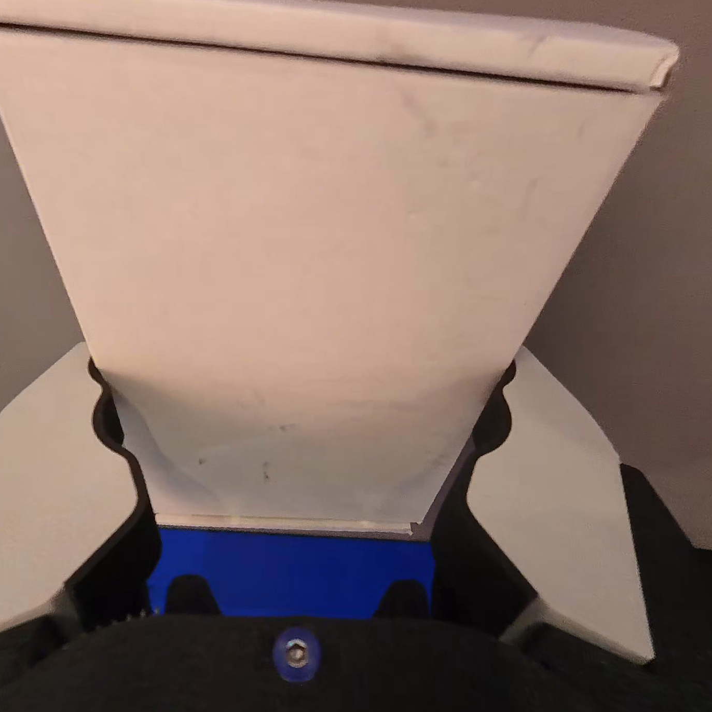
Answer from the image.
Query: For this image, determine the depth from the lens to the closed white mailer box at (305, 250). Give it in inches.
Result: 3.2 inches
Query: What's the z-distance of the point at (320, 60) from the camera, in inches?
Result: 2.4 inches
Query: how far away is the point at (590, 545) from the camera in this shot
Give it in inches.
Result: 2.8 inches
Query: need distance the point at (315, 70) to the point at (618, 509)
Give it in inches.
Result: 3.4 inches
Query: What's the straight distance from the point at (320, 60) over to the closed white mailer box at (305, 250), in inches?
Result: 1.2 inches
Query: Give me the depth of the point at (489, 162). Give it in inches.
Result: 2.9 inches
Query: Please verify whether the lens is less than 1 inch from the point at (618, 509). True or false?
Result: false
